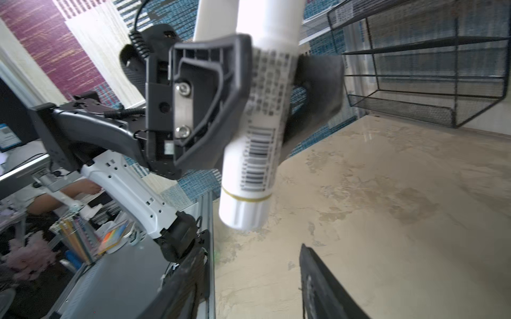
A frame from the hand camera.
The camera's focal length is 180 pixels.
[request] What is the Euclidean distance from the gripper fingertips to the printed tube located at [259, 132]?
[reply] Straight-line range from the fingertips to the printed tube located at [259, 132]: 0.066 m.
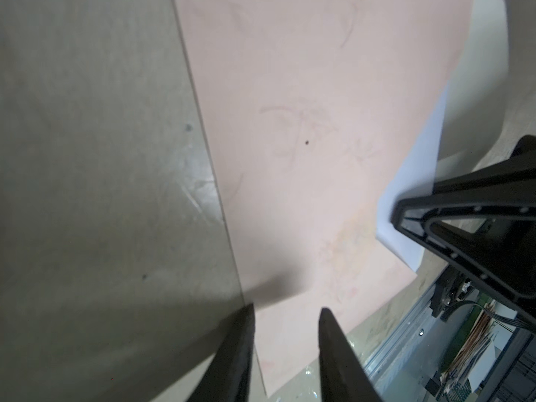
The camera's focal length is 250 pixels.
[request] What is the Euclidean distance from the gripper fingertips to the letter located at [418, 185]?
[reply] Straight-line range from the fingertips to the letter located at [418, 185]: 0.094 m.
